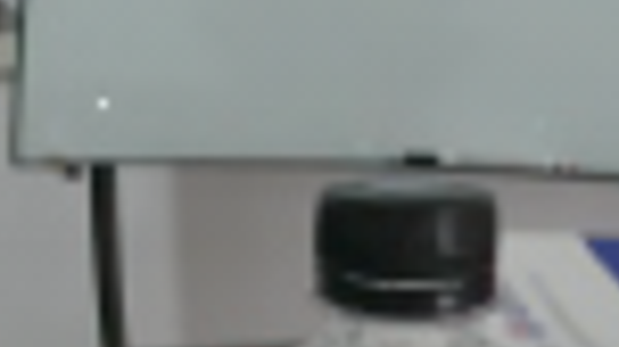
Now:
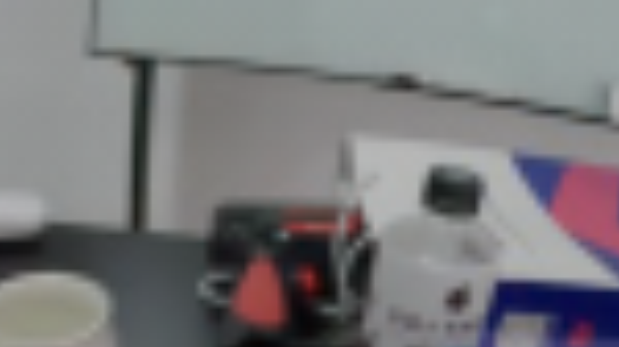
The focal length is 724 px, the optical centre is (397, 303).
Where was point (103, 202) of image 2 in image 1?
out of view
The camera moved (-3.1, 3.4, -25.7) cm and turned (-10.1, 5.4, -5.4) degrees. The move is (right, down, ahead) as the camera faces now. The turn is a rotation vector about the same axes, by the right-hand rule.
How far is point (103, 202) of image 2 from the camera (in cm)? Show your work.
Match in image 1: out of view, so can't triangulate
Depth by eye: about 139.0 cm
